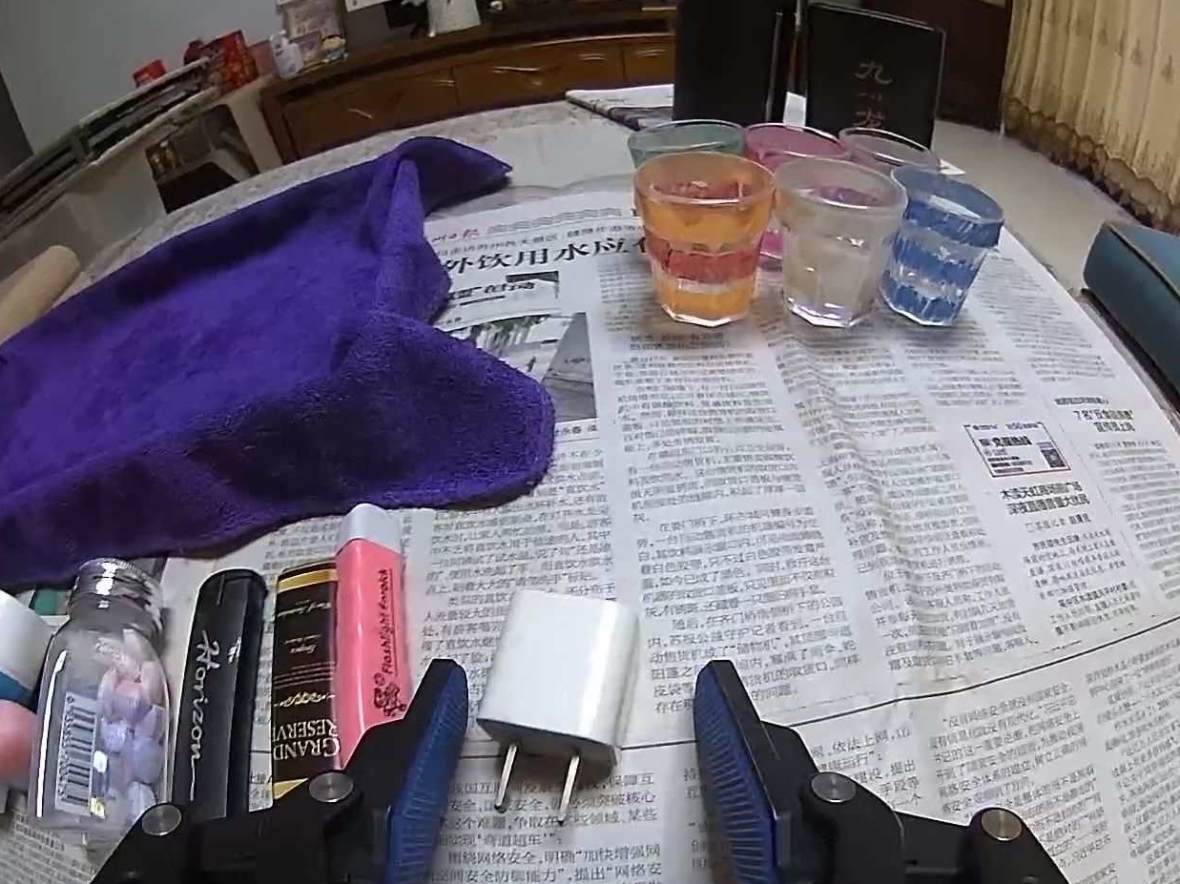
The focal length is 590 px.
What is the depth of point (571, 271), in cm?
23.0
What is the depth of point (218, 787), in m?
0.112
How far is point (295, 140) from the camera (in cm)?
154.6
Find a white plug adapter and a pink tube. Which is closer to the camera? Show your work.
White plug adapter: pixel (567, 651), depth: about 10.8 cm
Pink tube: pixel (370, 565), depth: about 13.8 cm
Compare the depths: 10.8 < 13.8
Closer: white plug adapter
